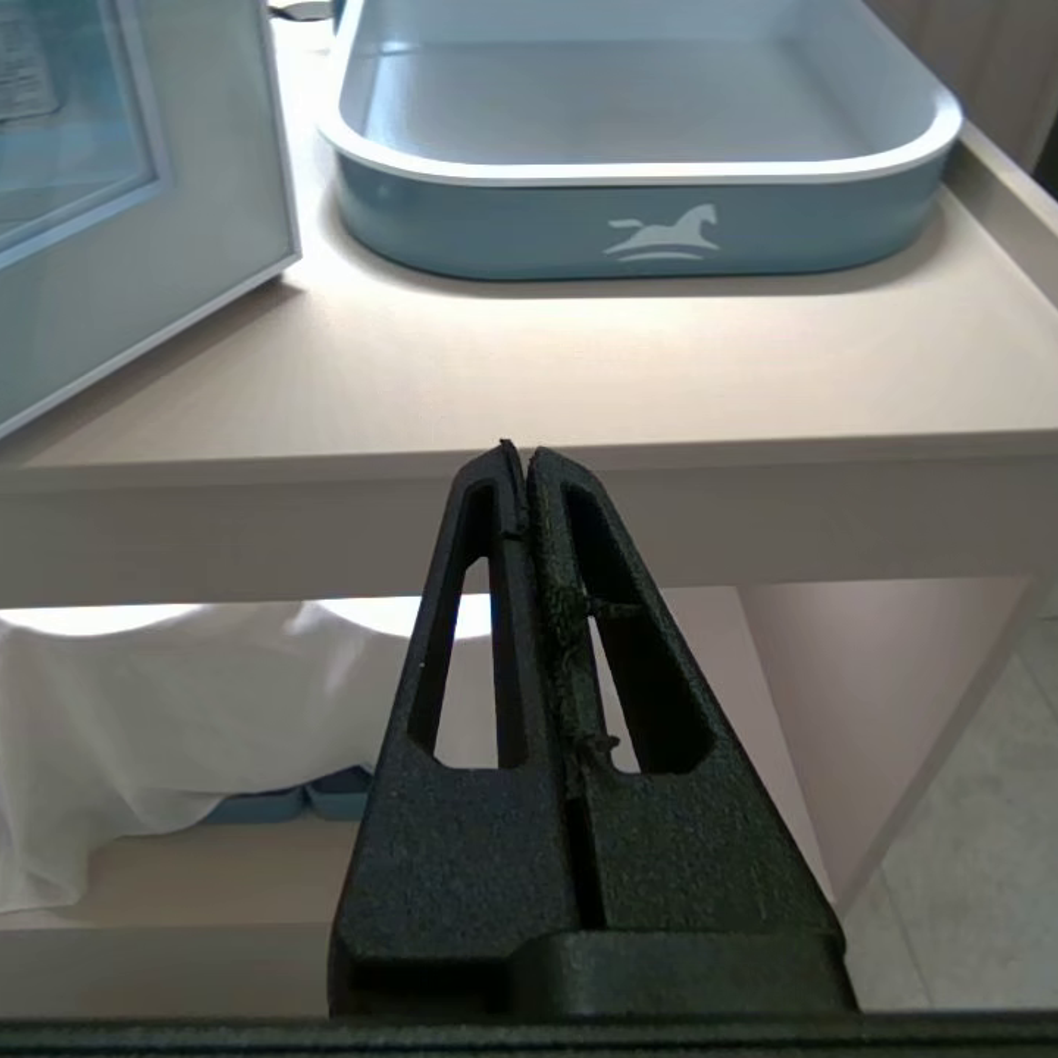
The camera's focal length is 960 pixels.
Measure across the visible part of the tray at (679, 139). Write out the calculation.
Actual size ≈ 31.4 cm
Edge pixels: (328, 139), (955, 139)
Size in pixels = 955 - 328 = 627 px
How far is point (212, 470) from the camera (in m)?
0.41
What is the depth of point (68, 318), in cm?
39.3
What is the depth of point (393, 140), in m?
0.60
